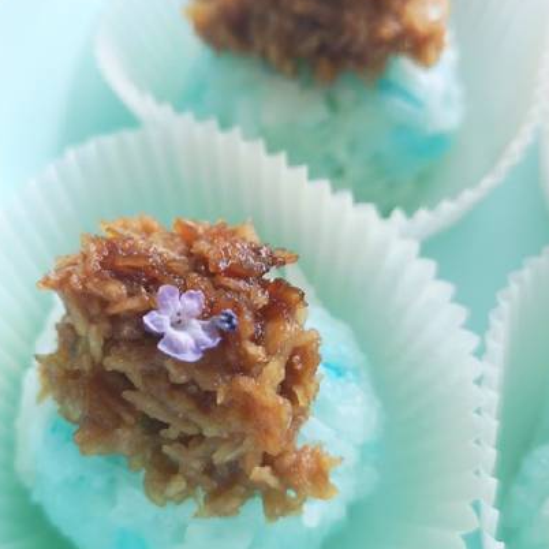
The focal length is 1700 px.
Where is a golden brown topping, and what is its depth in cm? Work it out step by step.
Location: (200, 398)
Endpoints: (93, 236), (298, 510)
Size in pixels = sqrt((298 - 93)**2 + (510 - 236)**2) = 342 px
Actual size ~ 3.8 cm
Distance = focal length * actual size / size in pixels = 1700 * 3.8 / 342 = 18.9 cm
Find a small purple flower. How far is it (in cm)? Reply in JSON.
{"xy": [186, 324], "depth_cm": 18.3}
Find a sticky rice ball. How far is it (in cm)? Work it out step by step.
Location: (185, 519)
Endpoints: (18, 473), (376, 470)
Size in pixels = sqrt((376 - 18)**2 + (473 - 470)**2) = 358 px
Actual size ~ 4.2 cm
Distance = focal length * actual size / size in pixels = 1700 * 4.2 / 358 = 19.9 cm
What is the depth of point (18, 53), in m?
0.241
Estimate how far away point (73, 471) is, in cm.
19.8
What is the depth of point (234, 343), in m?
0.183
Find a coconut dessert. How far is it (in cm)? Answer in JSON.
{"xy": [193, 411], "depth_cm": 18.4}
